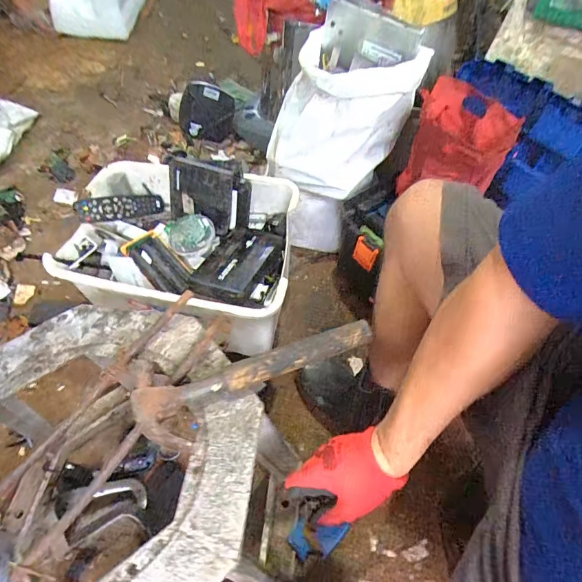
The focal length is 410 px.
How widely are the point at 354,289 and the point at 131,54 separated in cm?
136.3

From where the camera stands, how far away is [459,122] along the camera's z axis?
83.7cm

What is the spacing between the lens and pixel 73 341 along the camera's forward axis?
0.540 metres

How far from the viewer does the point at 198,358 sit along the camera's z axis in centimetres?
52.5

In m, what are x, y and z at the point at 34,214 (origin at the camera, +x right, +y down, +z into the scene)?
(-0.674, -0.200, 1.067)

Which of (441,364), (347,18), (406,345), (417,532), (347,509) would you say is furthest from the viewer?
(347,18)

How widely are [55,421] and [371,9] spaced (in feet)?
3.457

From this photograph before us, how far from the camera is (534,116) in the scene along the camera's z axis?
802 mm

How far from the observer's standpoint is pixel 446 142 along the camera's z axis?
0.799 m

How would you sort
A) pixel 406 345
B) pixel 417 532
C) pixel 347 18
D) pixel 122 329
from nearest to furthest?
pixel 122 329
pixel 406 345
pixel 417 532
pixel 347 18

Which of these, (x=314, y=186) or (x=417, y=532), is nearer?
(x=417, y=532)

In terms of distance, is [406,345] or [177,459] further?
[177,459]

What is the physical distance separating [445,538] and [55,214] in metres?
1.156

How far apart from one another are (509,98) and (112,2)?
132.1 cm

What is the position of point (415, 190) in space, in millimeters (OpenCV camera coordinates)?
(170, -137, 552)

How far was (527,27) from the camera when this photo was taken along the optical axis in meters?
0.852

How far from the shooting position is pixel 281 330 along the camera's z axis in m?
0.946

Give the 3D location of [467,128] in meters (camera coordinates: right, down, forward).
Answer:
(0.367, -0.338, 0.842)

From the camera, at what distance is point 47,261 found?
0.716m

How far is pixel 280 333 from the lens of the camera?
37.23 inches

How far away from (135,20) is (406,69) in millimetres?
1318

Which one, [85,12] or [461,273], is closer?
[461,273]

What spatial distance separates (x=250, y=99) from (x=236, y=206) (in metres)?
0.871
